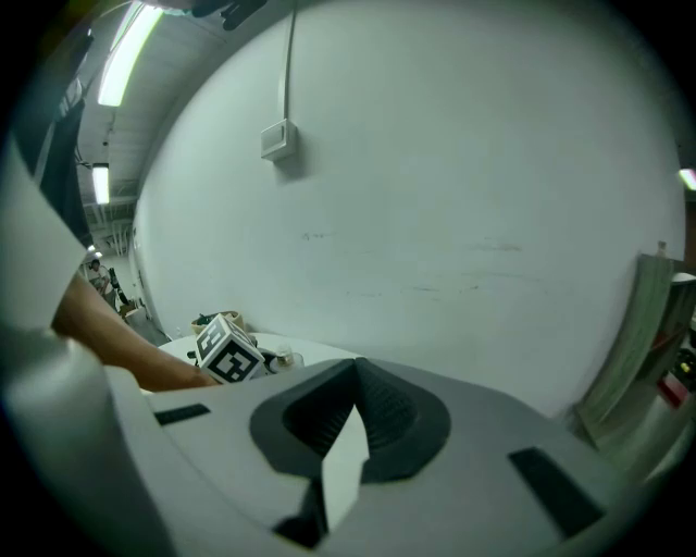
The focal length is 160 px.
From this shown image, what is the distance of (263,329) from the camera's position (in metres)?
0.56

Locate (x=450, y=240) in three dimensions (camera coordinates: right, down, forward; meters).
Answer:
(0.203, -0.072, 0.298)

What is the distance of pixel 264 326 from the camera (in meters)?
0.56

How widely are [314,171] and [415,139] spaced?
0.24 m

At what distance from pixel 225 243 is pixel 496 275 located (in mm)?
823

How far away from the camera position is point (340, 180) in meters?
0.34

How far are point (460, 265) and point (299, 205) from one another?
1.314 feet

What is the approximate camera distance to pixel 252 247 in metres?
0.48

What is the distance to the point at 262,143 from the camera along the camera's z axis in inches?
13.00

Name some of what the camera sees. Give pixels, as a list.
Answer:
- bottle (286, 357)

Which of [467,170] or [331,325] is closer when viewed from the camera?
[467,170]

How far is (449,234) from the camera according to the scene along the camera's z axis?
11.62 inches

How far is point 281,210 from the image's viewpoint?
0.41 metres

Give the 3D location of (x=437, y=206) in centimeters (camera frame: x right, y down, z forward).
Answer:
(17.4, -14.0, 29.0)

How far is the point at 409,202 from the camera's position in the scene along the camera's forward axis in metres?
0.31

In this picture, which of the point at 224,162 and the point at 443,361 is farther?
the point at 224,162

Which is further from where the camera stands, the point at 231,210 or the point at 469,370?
the point at 231,210

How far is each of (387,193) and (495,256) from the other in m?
0.26
